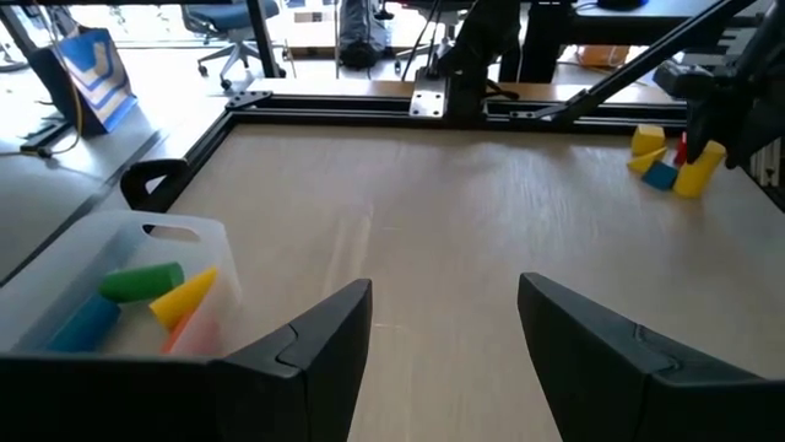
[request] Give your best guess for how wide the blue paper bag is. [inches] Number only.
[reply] 18.3
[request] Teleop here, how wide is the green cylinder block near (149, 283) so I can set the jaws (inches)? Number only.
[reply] 1.1
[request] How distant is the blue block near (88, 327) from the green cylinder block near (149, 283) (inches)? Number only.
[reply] 2.1
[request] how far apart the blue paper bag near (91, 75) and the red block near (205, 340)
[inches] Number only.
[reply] 107.7
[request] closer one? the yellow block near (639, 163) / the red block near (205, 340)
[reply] red block
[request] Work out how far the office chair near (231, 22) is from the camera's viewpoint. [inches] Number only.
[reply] 99.8
